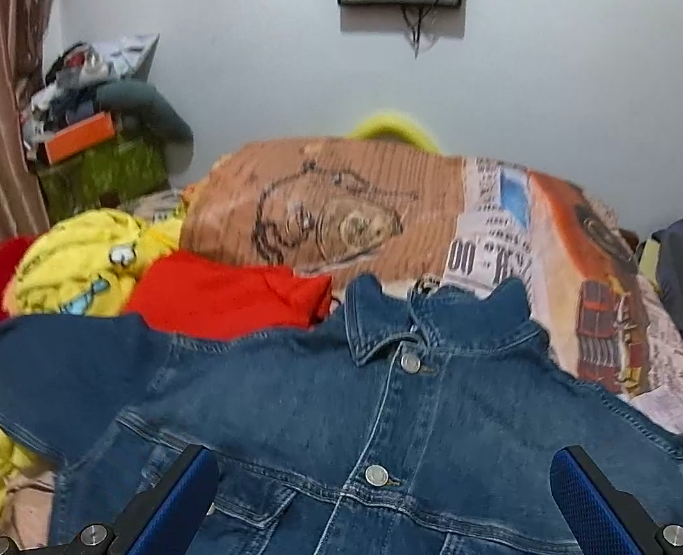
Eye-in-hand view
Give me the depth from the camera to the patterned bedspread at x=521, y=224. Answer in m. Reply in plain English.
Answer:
The z-distance from the camera to the patterned bedspread at x=521, y=224 is 0.511 metres.
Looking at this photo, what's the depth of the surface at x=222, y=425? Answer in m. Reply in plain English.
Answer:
Measured from the camera, the surface at x=222, y=425 is 0.292 metres away.
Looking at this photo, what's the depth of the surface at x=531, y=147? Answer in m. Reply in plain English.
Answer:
The distance between the lens and the surface at x=531, y=147 is 1.235 metres.
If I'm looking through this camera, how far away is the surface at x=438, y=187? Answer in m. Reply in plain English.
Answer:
The surface at x=438, y=187 lies at roughly 0.645 metres from the camera.
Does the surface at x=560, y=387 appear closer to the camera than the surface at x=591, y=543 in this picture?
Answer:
no
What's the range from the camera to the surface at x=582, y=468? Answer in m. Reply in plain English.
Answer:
From the viewpoint of this photo, the surface at x=582, y=468 is 0.082 metres away.
